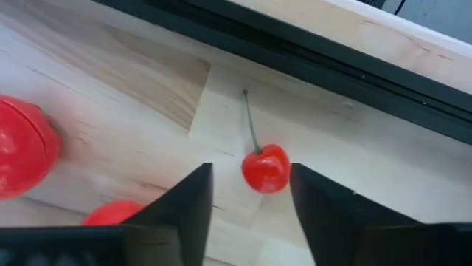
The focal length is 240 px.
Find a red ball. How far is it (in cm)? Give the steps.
Position in the image: (28, 137)
Endpoints: (29, 103), (29, 188)
Span in pixels = 188 - 103 = 85 px
True span ≈ 4.5 cm
Distance = focal length · true span / span in pixels = 240 · 4.5 / 85 = 12.7 cm
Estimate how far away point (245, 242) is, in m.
0.158
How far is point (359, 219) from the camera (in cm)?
6.0
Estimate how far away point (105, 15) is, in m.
0.126
